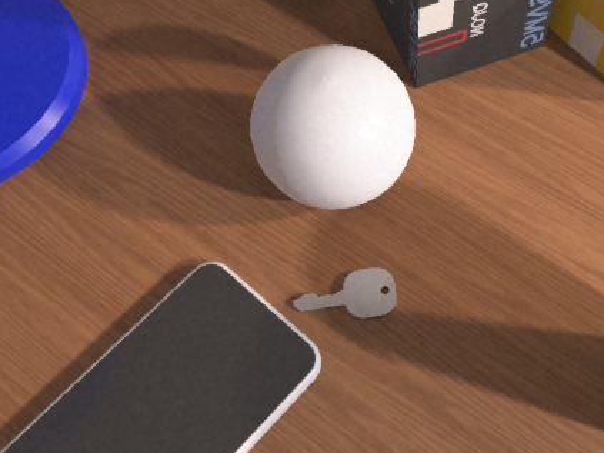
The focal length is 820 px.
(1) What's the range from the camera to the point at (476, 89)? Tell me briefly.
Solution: Maybe 41.4 cm.
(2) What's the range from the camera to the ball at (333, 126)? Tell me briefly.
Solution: Maybe 33.2 cm.
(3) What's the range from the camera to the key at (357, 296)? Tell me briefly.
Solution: Maybe 36.8 cm.
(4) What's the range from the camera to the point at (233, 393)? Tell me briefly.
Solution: Maybe 35.1 cm.
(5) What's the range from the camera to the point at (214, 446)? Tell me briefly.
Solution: Maybe 34.2 cm.
